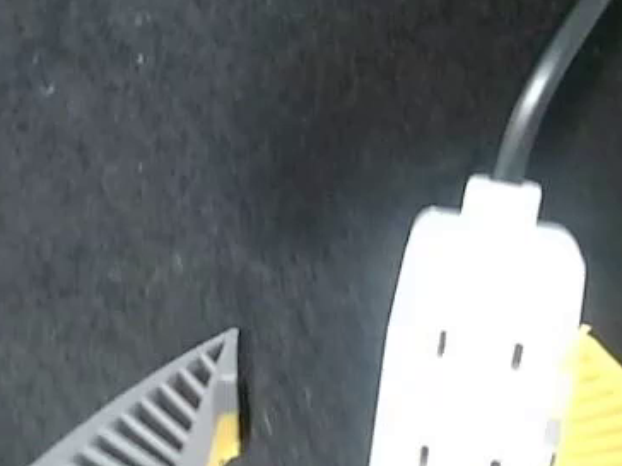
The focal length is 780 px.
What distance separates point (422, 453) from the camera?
12.4cm

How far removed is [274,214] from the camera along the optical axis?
0.460ft

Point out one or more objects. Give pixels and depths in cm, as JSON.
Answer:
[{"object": "outlet socket", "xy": [475, 381], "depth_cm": 12.0}]

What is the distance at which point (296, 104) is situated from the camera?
0.135m

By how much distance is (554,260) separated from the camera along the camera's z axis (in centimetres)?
11.8

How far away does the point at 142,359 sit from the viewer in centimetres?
14.9

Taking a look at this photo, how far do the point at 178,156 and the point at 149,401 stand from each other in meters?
0.048

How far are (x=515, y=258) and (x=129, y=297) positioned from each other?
71mm

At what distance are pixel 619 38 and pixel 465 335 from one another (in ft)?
0.184

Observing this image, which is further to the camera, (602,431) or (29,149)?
(29,149)

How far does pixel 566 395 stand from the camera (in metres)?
0.112

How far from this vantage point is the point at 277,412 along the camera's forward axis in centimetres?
15.1

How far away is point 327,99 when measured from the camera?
13.4 centimetres

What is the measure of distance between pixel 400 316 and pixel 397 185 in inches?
1.11

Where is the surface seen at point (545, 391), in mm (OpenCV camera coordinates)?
(36, 24, 119)

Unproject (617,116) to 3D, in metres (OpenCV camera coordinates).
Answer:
(0.052, -0.020, 0.134)
